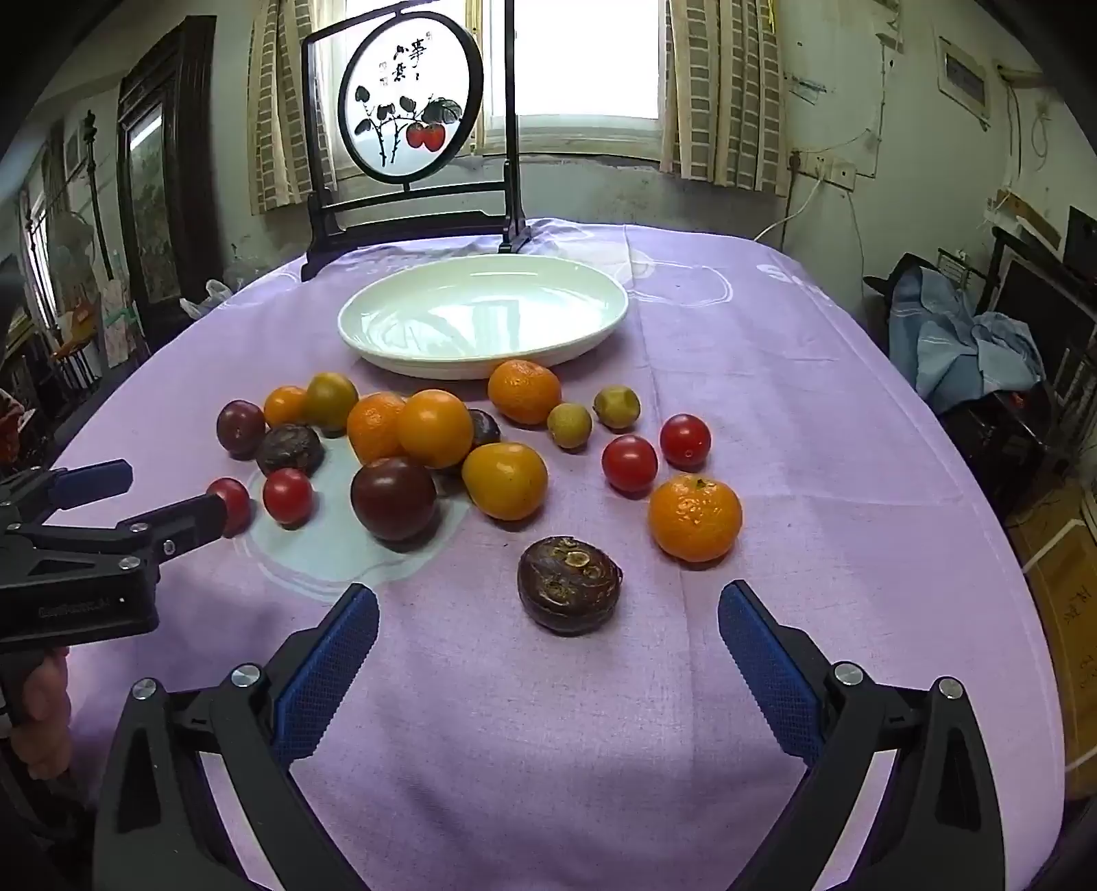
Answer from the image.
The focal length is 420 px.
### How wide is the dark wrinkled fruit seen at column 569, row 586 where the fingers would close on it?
Around 41 millimeters

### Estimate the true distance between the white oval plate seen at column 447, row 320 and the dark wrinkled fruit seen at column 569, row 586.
Around 299 millimeters

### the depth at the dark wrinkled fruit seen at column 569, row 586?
Around 152 millimeters

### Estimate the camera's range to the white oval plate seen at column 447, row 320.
Around 367 millimeters

